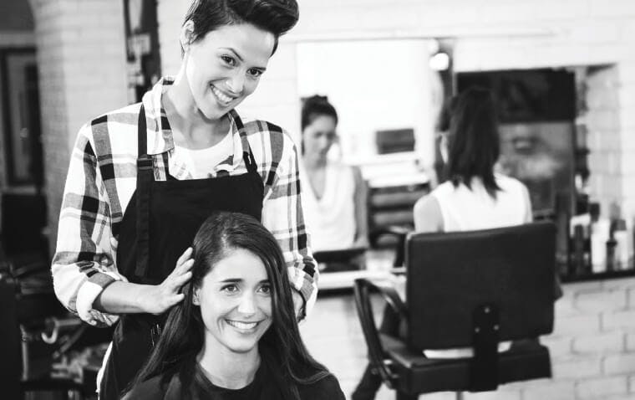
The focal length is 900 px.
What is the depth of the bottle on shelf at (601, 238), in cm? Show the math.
Edge pixels: (600, 203), (600, 273)
Real span ≈ 25.7 cm
Span in the image = 273 - 203 = 70 px
Depth = focal length · real span / span in the image = 900 · 25.7 / 70 = 330.4 cm
